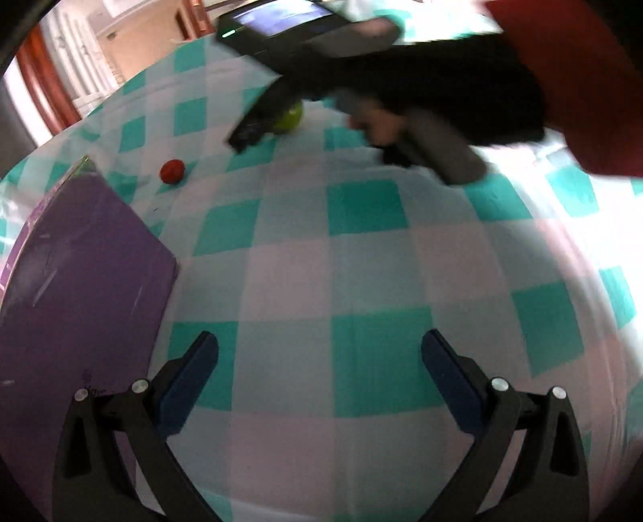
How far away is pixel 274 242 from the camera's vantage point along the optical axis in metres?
0.175

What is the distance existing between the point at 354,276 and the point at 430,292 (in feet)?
0.153

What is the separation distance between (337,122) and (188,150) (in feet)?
0.692

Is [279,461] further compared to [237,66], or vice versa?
[237,66]

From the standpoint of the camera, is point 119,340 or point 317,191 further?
point 317,191

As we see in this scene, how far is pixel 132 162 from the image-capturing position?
280 millimetres

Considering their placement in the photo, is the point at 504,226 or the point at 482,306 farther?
the point at 504,226

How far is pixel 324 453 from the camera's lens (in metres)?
0.096

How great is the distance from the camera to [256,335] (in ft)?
0.453

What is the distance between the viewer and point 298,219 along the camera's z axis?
183 mm

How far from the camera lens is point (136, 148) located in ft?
0.921

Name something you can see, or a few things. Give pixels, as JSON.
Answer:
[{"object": "green fruit", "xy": [289, 117]}, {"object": "purple bin", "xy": [80, 281]}]

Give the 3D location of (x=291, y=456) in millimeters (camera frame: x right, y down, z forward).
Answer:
(-15, 97, 96)

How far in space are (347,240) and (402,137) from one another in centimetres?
7.9

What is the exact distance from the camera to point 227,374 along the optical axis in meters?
0.126

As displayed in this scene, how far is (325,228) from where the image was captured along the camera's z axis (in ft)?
0.568

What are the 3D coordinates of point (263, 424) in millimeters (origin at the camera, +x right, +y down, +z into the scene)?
(-30, 84, 108)

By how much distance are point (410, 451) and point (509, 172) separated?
24.3cm
